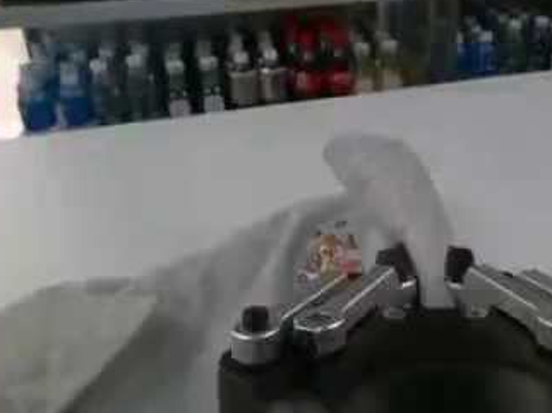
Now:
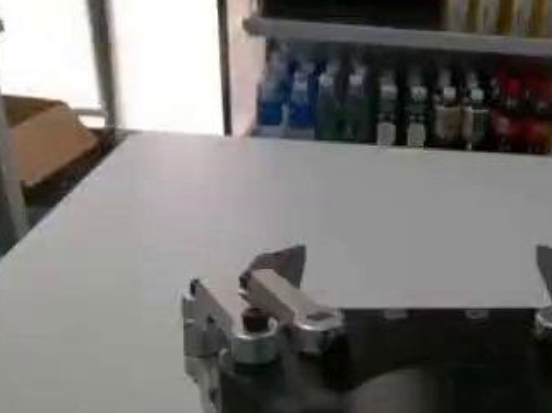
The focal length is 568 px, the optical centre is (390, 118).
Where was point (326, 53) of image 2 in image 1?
[97, 37]
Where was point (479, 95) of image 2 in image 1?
[273, 54]
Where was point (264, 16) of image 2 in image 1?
[3, 4]
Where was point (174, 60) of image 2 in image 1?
out of view
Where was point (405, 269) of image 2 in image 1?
[130, 261]
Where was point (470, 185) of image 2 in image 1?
[219, 150]
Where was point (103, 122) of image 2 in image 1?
out of view
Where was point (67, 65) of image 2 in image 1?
out of view
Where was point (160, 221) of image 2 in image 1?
out of view
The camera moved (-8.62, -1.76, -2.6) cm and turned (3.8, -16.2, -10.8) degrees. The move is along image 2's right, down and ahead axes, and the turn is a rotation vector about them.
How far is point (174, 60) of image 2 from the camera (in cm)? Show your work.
Same point in image 1: out of view, so can't triangulate
Depth by eye ~ 203.0 cm
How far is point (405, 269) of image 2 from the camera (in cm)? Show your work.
Same point in image 1: (130, 261)
Lens distortion: small
Corrected for the turn = (130, 261) rotated by (-3.8, 16.2, 10.8) degrees = (280, 254)
Disparity in x = 280 - 405 = -125 px
Pixels from centre = 280 - 390 = -110 px
Depth = (focal length * move right - pixels from centre * move ahead) / disparity = (568 * (-8.62) - (-110) * (-2.6)) / (-125) = (-4896.16 - 286) / (-125) = -5182.16 / (-125) = 41.5 cm
